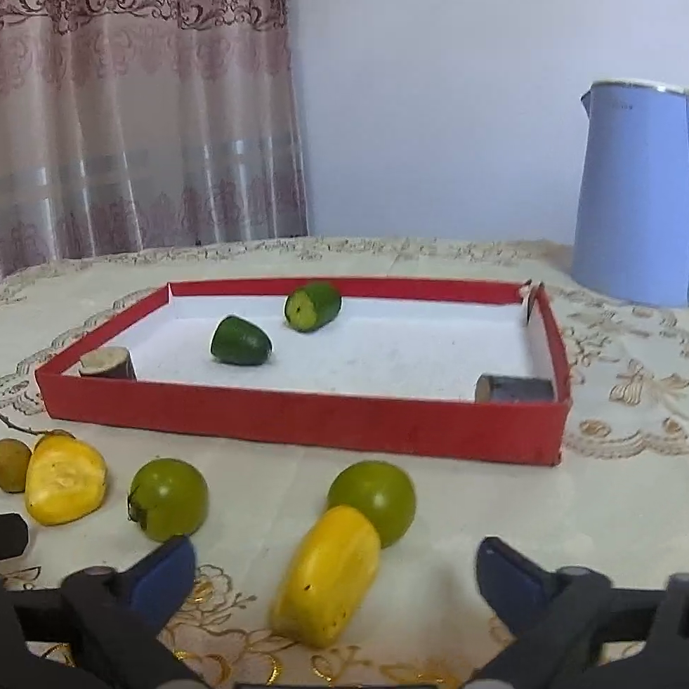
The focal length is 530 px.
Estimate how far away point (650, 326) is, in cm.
39.7
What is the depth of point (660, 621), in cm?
6.5
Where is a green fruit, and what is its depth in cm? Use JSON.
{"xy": [376, 489], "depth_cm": 19.4}
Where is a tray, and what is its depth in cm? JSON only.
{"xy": [388, 378], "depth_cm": 33.1}
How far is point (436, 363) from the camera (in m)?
0.344
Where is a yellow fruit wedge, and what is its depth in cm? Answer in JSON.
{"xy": [333, 567], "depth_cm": 15.6}
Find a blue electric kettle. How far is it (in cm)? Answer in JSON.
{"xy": [641, 241], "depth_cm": 43.2}
